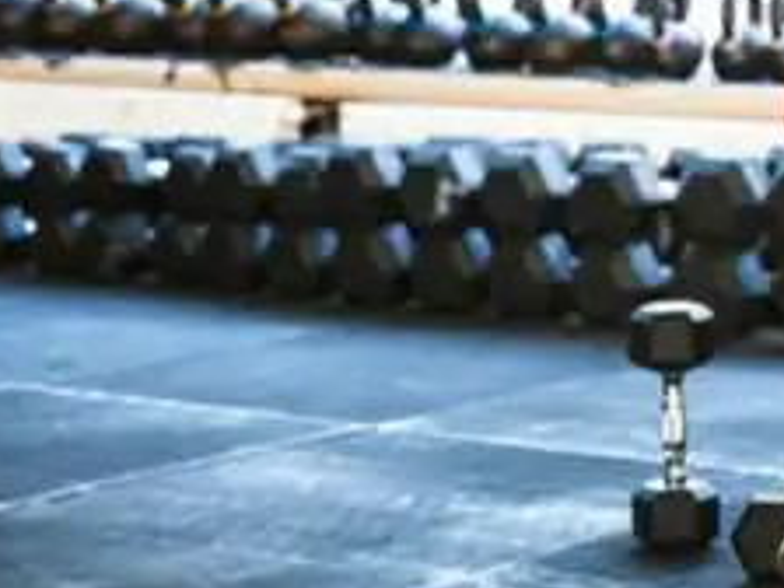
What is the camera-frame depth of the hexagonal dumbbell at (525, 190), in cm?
481.2
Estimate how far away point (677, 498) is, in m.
3.012
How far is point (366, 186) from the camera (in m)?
4.977
